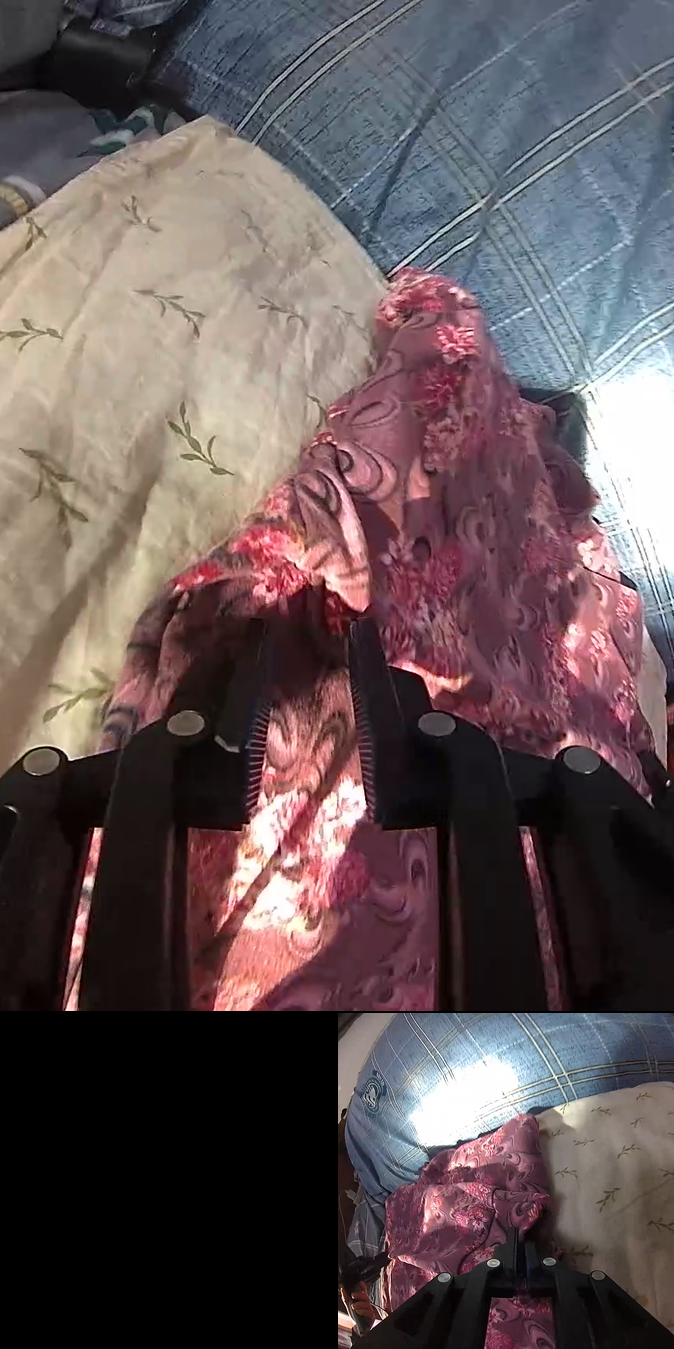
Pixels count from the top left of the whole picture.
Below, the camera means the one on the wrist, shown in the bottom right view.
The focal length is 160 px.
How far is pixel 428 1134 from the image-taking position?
30.0 centimetres

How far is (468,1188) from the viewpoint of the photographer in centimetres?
19.6

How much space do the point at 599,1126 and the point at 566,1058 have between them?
104 millimetres

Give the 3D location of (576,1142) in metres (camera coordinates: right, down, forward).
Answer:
(0.074, -0.042, 0.152)

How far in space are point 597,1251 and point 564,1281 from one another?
45mm

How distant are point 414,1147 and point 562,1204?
355 millimetres

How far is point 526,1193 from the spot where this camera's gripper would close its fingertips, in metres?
0.04

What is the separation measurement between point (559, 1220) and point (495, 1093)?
0.20 m

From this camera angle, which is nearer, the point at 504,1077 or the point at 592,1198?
the point at 592,1198

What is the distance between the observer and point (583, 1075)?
15.8cm

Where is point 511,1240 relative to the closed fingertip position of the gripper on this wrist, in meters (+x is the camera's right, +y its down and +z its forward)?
(-0.005, -0.002, -0.027)

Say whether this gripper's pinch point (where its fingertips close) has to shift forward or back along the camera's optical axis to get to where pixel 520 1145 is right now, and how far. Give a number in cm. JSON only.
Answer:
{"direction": "forward", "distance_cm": 5.1}

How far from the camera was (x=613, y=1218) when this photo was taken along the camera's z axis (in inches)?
3.60

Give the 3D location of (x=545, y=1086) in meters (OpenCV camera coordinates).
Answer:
(0.052, -0.132, 0.186)

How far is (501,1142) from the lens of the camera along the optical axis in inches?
8.17

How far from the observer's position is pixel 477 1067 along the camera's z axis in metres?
0.19

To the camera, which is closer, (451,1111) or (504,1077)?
(504,1077)

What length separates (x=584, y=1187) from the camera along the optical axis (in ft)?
0.40

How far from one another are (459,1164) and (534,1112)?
149 mm

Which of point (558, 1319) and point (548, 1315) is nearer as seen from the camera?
point (558, 1319)

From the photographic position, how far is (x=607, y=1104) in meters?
0.15

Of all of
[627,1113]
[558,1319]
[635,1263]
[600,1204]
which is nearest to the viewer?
[558,1319]

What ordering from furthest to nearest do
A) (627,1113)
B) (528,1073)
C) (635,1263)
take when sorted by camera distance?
1. (528,1073)
2. (627,1113)
3. (635,1263)

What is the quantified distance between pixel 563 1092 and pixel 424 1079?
9.72 inches

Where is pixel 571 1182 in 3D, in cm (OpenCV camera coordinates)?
(5.7, 0.0, 13.1)

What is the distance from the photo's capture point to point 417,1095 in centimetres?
24.8

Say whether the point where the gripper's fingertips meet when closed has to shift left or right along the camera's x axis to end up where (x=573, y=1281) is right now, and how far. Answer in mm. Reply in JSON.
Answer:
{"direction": "right", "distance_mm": 23}
